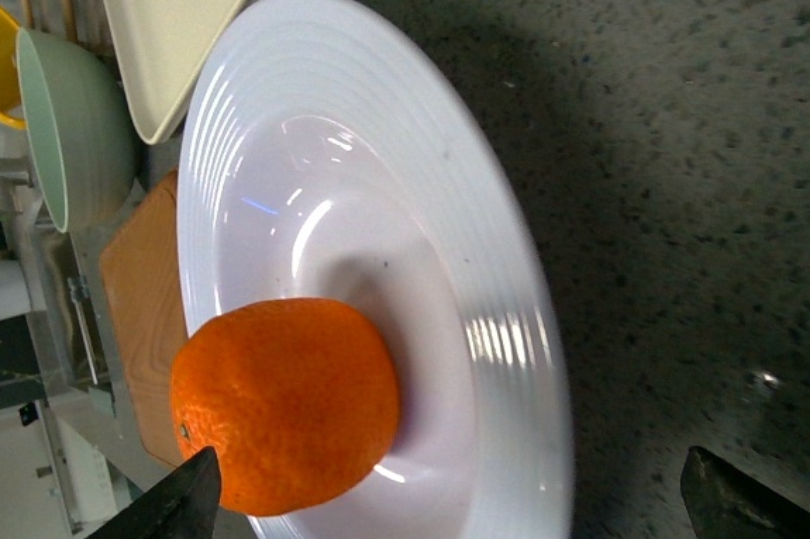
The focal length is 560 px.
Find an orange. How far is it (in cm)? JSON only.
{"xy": [285, 384], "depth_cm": 15.8}
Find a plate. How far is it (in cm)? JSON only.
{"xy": [341, 175], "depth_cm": 17.7}
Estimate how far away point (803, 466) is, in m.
0.102
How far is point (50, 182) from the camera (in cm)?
42.0
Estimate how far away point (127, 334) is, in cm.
49.4
